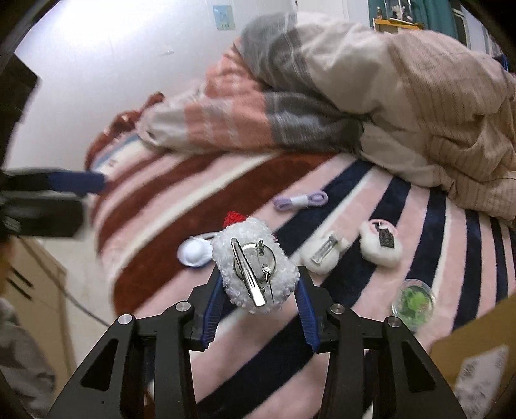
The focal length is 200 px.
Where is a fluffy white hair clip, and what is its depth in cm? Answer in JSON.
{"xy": [256, 269], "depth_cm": 10.1}
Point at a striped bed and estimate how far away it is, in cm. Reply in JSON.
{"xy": [200, 180], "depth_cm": 28.6}
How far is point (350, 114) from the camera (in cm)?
27.4
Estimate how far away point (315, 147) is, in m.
0.304
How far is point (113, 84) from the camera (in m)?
1.214
